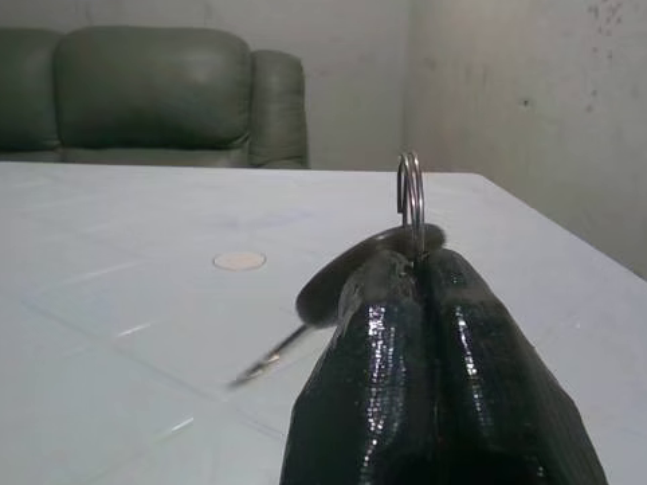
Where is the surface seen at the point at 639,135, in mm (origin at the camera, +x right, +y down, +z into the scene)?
(416, -141, 688)

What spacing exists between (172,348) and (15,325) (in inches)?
4.93

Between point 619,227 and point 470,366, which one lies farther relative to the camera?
point 619,227

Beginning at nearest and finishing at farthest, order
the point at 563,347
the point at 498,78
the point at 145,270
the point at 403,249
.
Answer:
the point at 403,249
the point at 563,347
the point at 145,270
the point at 498,78

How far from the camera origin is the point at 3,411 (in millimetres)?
326

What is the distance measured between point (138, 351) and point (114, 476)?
119mm

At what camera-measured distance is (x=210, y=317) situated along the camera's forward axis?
431mm

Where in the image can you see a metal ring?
(408, 192)

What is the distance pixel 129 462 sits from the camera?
286 mm

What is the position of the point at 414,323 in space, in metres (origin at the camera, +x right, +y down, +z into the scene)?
(0.012, 0.011, 0.072)

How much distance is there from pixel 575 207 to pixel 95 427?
29.22 inches

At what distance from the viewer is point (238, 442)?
0.299m

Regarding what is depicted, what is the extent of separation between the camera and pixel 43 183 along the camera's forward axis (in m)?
0.862

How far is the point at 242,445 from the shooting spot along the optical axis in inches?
11.72

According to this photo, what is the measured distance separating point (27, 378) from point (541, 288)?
0.416 metres

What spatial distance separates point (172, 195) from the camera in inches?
31.86

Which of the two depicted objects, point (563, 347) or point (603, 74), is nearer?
point (563, 347)

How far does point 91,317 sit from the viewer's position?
16.92 inches
